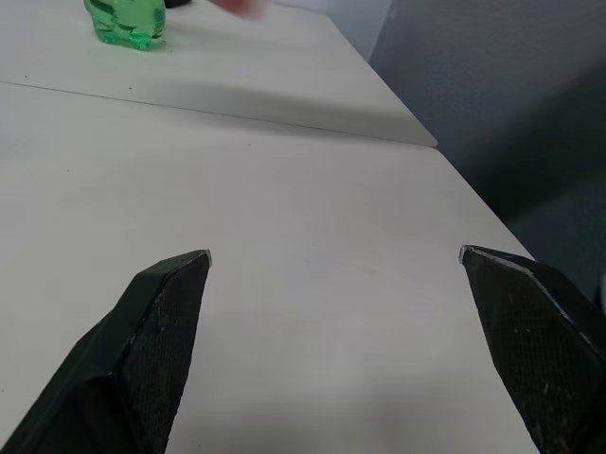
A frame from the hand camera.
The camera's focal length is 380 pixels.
- Tell me if the surface at (130, 114) is farther away than the surface at (497, 289). Return JSON.
- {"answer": true}
- Tell me if the surface at (209, 107) is farther away than the surface at (294, 392). Return JSON.
- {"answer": true}
- Tell me if the surface at (517, 286) is farther away than the surface at (226, 111). Return JSON.
- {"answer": false}
